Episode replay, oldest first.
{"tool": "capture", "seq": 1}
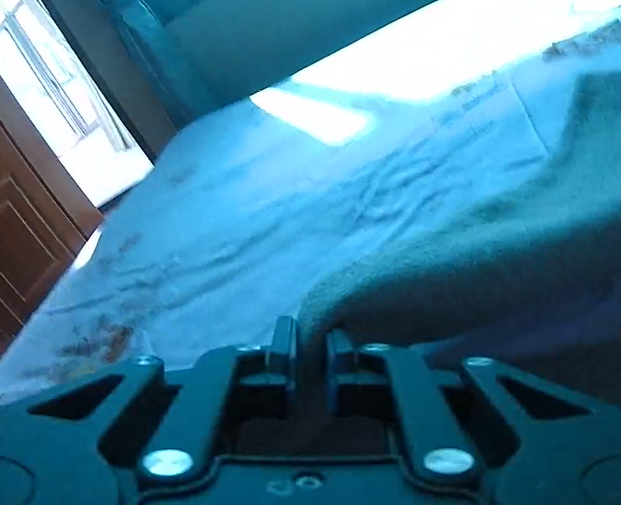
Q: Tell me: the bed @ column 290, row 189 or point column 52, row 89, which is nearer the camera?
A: the bed @ column 290, row 189
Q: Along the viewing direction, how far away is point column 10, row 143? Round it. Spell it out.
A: two hundred twenty-one centimetres
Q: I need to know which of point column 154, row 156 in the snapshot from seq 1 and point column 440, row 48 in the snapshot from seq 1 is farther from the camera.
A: point column 154, row 156 in the snapshot from seq 1
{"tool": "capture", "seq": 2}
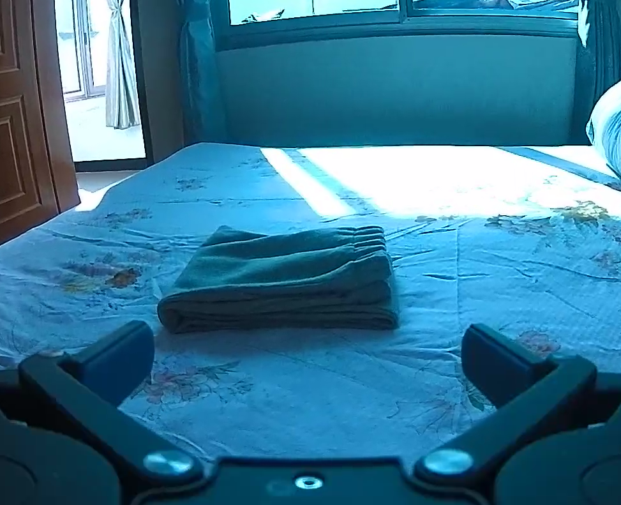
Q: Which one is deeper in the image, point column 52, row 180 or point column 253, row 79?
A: point column 52, row 180
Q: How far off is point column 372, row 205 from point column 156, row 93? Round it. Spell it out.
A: one hundred sixty centimetres
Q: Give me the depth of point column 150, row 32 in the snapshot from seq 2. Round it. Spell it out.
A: two hundred two centimetres
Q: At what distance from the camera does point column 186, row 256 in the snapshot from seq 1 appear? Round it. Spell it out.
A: sixty-seven centimetres
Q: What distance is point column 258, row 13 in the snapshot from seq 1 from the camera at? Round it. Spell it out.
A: one hundred sixty-four centimetres
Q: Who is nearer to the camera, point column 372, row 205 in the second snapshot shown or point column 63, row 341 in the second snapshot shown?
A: point column 63, row 341 in the second snapshot shown
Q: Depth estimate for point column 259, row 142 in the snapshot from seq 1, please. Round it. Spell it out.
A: ninety-three centimetres
